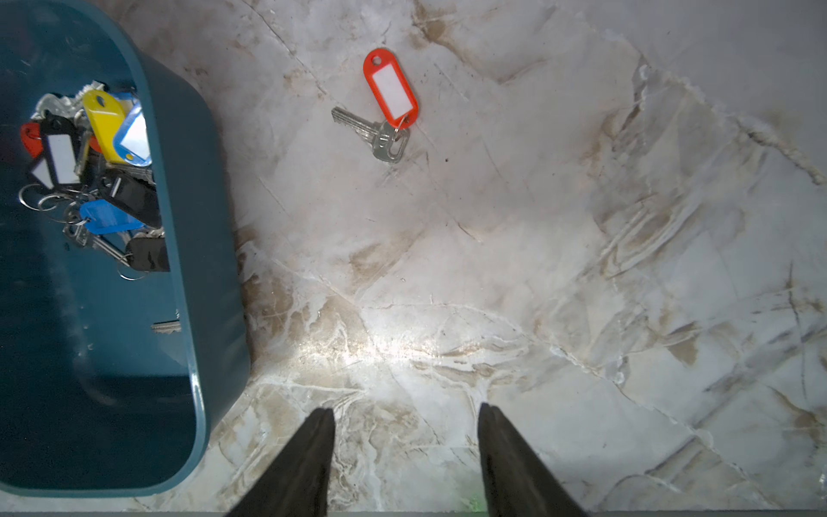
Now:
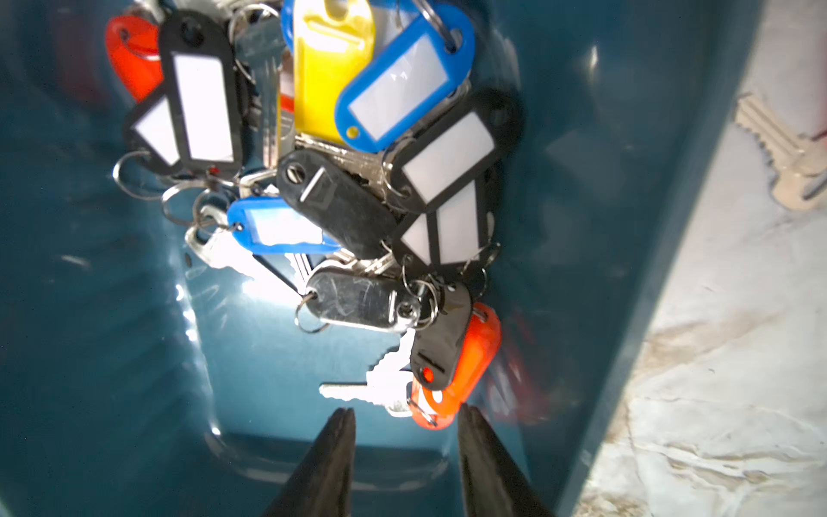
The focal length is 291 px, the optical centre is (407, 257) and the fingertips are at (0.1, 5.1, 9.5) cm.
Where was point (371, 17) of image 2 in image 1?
[117, 104]
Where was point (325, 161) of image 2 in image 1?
[122, 174]
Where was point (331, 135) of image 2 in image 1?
[120, 160]
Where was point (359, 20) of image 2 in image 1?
[112, 106]
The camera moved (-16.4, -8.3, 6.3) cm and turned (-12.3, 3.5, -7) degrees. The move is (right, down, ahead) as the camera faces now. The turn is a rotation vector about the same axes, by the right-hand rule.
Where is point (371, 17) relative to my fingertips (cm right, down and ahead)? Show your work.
Match in image 1: (117, 104)
Lens distortion: small
Without the rotation = (117, 104) rotated by (12.3, -3.5, 7) degrees = (52, -51)
Disparity in x = 52 - 371 = -319 px
Pixels from centre = 52 - 407 = -355 px
Depth = (focal length × move right - pixels from centre × move ahead) / disparity = (291 × (-16.4) - (-355) × 6.3) / (-319) = (-4772.4 - (-2236.5)) / (-319) = -2535.9 / (-319) = 7.9 cm
Right of the camera ≈ -1.0 cm
Down from the camera ≈ -6.1 cm
From the fingertips = (right, down, depth) - fingertips = (-1.0, -6.1, 7.9) - (0.1, 5.1, 9.5) = (-1.1, -11.2, -1.6) cm
Would the fingertips close on that exact spot? no
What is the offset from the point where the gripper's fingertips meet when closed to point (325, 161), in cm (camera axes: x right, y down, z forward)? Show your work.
Match in image 1: (122, 174)
Lens distortion: small
Without the rotation = (122, 174) rotated by (12.3, -3.5, 7) degrees = (69, 48)
Disparity in x = 69 - 325 = -256 px
Pixels from centre = 69 - 407 = -338 px
Depth = (focal length × move right - pixels from centre × move ahead) / disparity = (291 × (-16.4) - (-338) × 6.3) / (-256) = (-4772.4 - (-2129.4)) / (-256) = -2643 / (-256) = 10.3 cm
Right of the camera ≈ -2.9 cm
Down from the camera ≈ -3.2 cm
From the fingertips = (right, down, depth) - fingertips = (-2.9, -3.2, 10.3) - (0.1, 5.1, 9.5) = (-3.0, -8.3, 0.8) cm
Would the fingertips close on that exact spot? no
